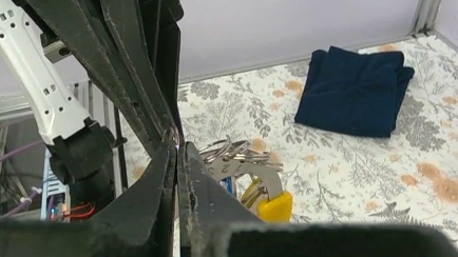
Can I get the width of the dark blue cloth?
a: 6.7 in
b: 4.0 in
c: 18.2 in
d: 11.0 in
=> a
